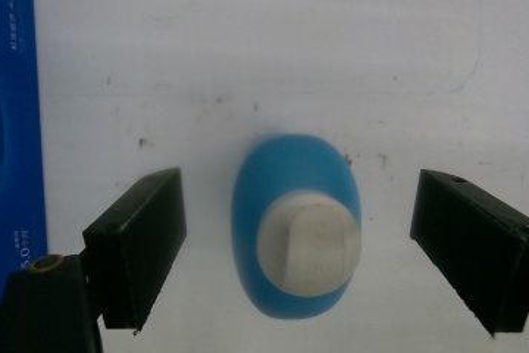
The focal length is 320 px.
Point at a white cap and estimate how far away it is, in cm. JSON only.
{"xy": [309, 230], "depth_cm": 8.8}
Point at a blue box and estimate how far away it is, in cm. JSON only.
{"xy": [0, 194], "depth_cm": 22.7}
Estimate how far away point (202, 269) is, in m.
0.29
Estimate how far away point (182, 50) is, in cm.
26.7
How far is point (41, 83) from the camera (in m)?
0.27
